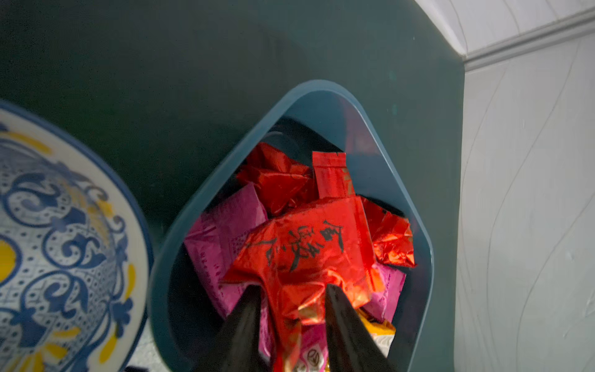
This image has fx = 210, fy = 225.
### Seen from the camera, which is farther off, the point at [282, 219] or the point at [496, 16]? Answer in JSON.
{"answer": "point at [496, 16]"}

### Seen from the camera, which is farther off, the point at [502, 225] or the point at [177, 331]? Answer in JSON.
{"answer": "point at [502, 225]"}

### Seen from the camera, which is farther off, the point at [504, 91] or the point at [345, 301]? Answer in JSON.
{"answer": "point at [504, 91]"}

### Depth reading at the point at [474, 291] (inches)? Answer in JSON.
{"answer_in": 18.5}

